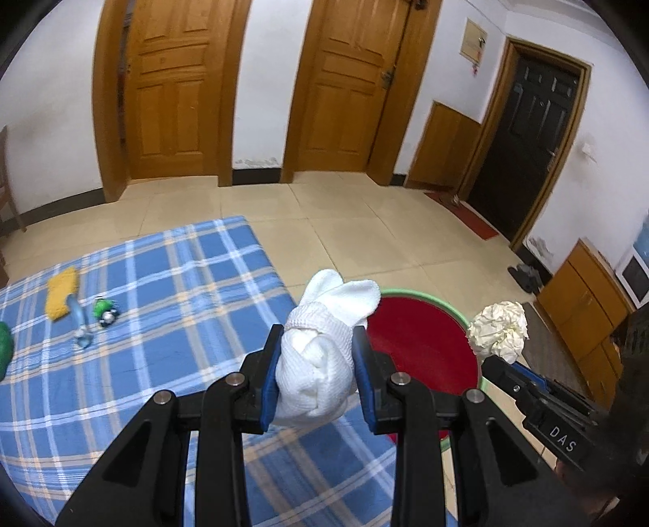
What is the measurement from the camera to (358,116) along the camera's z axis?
5.863ft

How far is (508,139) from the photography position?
66.80 inches

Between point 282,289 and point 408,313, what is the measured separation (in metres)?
0.206

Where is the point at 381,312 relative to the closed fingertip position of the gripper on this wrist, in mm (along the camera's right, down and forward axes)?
(94, 35, 248)

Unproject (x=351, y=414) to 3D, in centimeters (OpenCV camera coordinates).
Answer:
(2.7, 13.2, 19.8)

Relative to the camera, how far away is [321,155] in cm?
192.1

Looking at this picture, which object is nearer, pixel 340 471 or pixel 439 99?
pixel 340 471

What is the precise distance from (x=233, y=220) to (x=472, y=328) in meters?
0.362

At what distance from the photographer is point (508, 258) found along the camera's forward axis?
1.665 meters

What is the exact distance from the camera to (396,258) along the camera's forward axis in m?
1.327

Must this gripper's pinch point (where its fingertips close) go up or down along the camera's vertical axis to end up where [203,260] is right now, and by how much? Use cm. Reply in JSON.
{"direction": "up", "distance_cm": 4.5}

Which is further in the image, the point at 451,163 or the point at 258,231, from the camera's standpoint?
the point at 451,163

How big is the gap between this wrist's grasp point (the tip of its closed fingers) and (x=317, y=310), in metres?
0.023

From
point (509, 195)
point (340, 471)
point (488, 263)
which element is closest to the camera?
point (340, 471)

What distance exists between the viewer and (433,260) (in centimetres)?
139.4

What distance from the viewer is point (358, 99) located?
167.0cm

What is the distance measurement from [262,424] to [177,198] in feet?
5.569

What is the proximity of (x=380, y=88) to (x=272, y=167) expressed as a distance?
1149 millimetres

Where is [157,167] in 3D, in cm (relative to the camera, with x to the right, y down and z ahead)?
(-125.2, -76.9, 148.5)

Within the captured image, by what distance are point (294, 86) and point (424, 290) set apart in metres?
1.425

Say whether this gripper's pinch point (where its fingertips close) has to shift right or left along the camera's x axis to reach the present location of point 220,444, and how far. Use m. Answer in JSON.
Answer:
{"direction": "left", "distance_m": 0.025}

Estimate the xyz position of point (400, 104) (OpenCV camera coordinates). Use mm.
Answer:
(633, -1312, 1619)

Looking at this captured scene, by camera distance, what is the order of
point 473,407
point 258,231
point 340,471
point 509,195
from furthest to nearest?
point 509,195 → point 258,231 → point 340,471 → point 473,407

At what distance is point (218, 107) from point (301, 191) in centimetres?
86.1

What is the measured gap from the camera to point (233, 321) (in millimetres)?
250

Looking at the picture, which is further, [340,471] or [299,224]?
[299,224]

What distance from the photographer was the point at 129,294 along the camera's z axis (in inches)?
9.45
